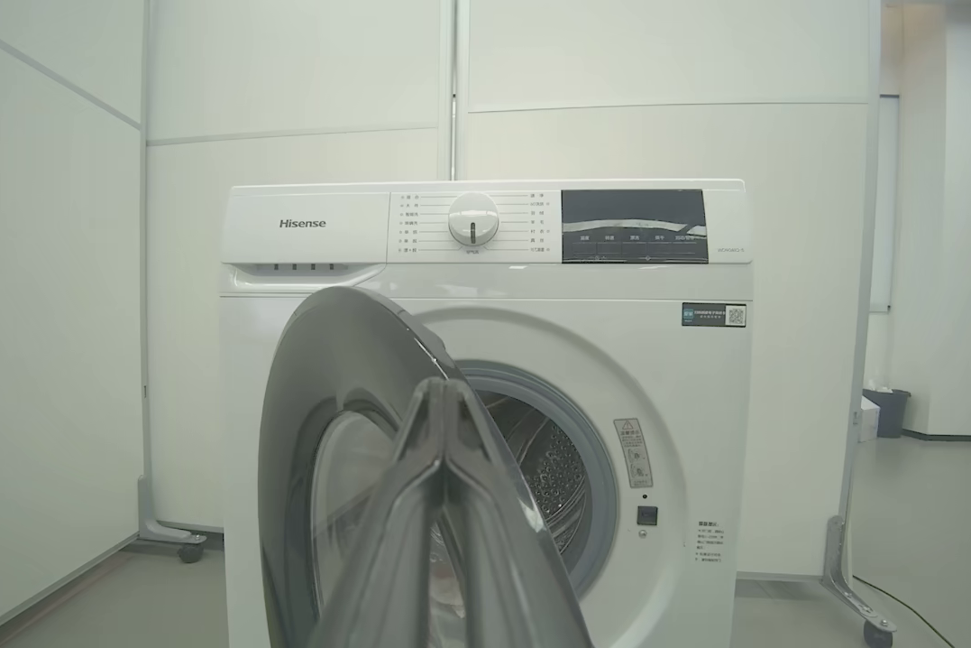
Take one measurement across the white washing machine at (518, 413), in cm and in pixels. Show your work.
Real size ~ 53.1 cm
Opposite edges: (224, 413), (746, 413)
Size in pixels = 746 - 224 = 522 px
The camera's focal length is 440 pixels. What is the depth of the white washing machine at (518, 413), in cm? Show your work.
Distance from the camera = focal length * real size / size in pixels = 440 * 53.1 / 522 = 44.8 cm
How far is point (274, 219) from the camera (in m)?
0.480
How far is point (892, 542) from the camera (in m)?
1.225
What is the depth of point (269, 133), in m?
1.108
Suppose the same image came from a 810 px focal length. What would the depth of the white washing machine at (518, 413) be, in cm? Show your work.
Distance from the camera = focal length * real size / size in pixels = 810 * 53.1 / 522 = 82.4 cm
